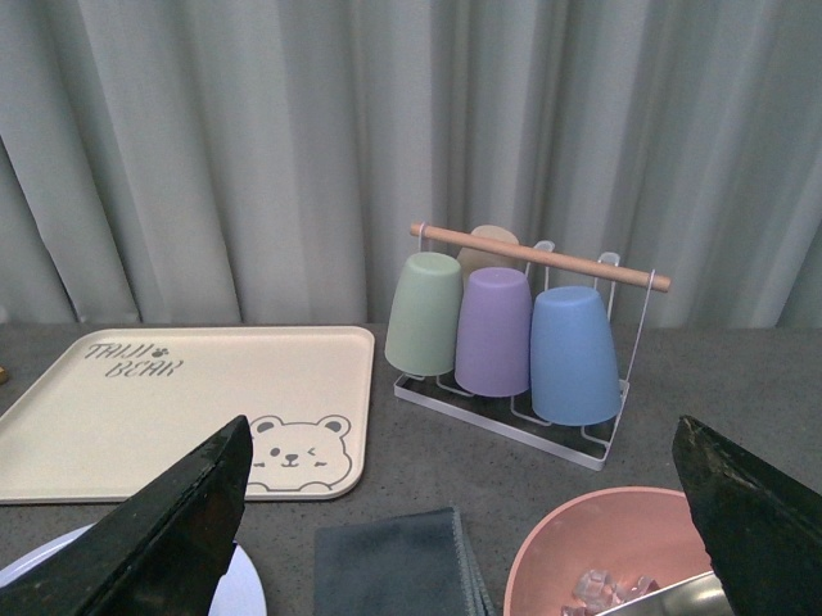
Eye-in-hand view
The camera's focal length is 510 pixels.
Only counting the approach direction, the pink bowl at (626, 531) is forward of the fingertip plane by fifteen centimetres.
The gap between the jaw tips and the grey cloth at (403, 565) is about thirty-two centimetres.
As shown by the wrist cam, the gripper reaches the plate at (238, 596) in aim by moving down.
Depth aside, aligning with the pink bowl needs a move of thirteen centimetres to the right and twenty-three centimetres down.
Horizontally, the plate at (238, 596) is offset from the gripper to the left.
